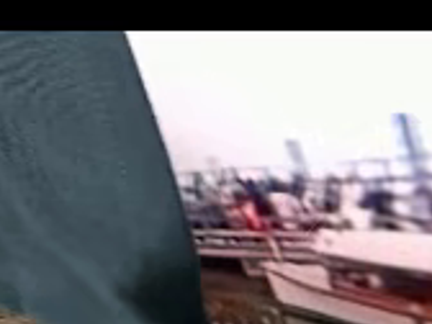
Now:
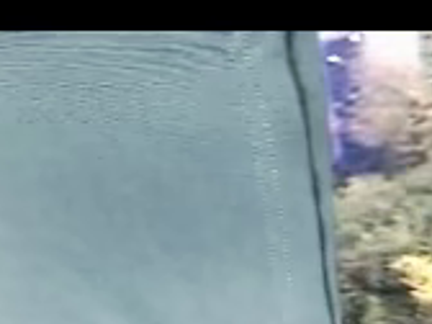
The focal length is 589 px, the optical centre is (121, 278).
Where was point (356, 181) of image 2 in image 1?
out of view
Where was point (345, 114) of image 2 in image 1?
out of view
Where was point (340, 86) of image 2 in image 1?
out of view
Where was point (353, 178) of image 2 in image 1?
out of view
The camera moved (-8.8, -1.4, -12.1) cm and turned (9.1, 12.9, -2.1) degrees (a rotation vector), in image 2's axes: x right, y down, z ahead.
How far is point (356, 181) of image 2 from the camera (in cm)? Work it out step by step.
In image 1: out of view, so can't triangulate
Estimated depth ~ 21.8 cm
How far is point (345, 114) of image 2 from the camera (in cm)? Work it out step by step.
In image 1: out of view, so can't triangulate
Estimated depth ~ 20.7 cm
